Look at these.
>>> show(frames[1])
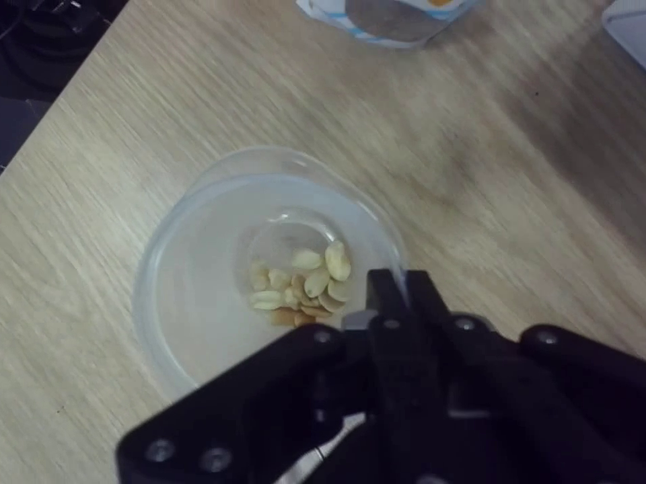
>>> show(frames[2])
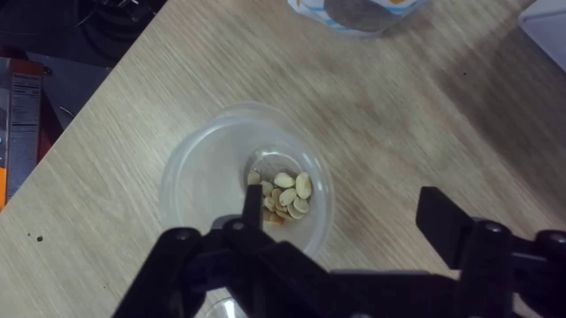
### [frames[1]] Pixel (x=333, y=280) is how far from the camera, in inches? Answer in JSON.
{"estimate_in": 9.4}

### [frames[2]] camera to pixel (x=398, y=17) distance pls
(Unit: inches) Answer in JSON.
{"estimate_in": 6.3}

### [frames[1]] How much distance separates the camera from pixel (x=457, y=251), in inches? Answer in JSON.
{"estimate_in": 9.2}

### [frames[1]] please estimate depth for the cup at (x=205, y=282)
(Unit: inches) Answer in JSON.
{"estimate_in": 9.2}

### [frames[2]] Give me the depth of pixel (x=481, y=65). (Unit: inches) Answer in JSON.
{"estimate_in": 7.3}

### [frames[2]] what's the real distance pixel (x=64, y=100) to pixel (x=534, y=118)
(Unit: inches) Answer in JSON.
{"estimate_in": 26.2}

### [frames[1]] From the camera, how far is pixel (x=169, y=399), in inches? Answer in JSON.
{"estimate_in": 11.3}

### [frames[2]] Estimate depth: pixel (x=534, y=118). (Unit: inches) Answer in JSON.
{"estimate_in": 7.1}

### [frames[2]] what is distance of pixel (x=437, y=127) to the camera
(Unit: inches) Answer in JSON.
{"estimate_in": 7.7}

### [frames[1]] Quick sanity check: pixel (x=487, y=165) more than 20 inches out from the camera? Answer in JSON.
{"estimate": false}

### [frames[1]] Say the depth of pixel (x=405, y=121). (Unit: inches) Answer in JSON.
{"estimate_in": 9.0}

